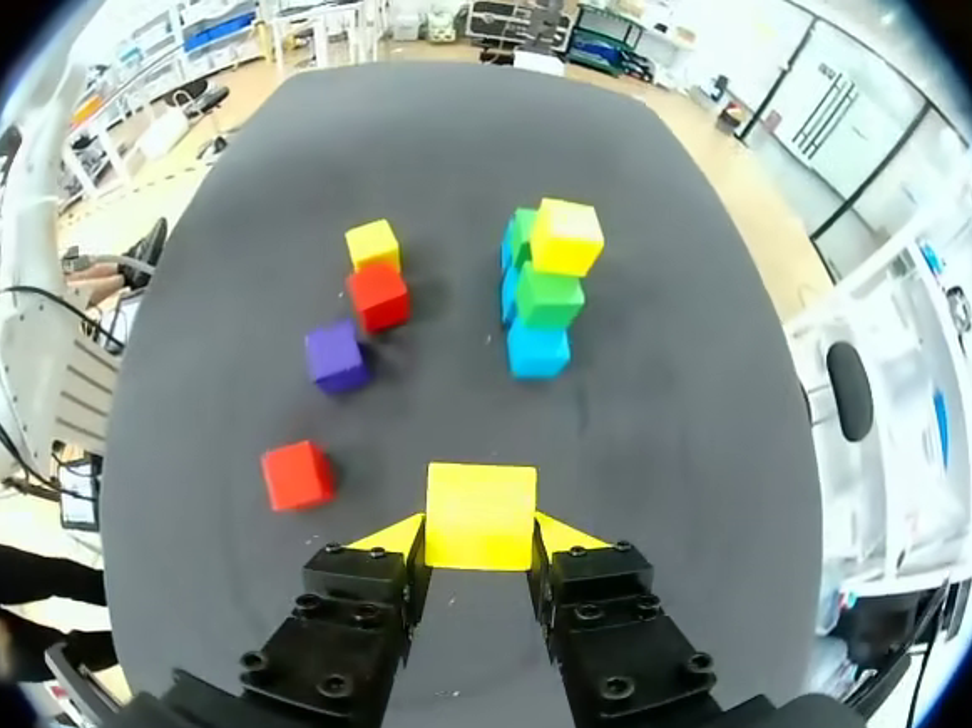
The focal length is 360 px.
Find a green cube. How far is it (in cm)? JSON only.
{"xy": [549, 297], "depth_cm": 18.3}
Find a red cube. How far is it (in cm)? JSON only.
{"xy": [300, 477], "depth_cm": 15.7}
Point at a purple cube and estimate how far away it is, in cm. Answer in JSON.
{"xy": [333, 352], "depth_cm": 18.3}
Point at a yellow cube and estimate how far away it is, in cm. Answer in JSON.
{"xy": [567, 233], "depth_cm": 16.2}
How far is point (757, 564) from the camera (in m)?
0.209
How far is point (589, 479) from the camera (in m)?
0.214
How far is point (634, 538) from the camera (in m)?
0.205
